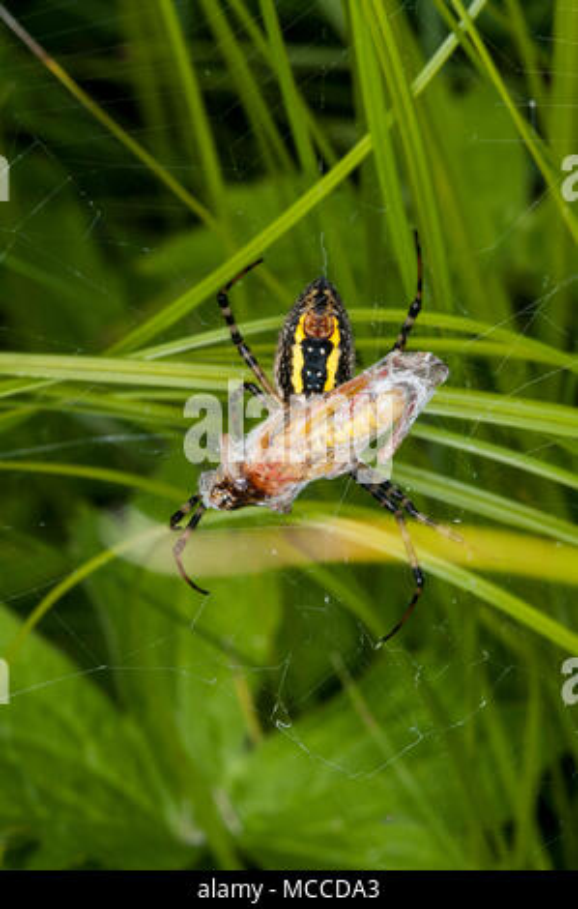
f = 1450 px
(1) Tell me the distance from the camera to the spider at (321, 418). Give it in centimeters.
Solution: approx. 13.4 centimeters
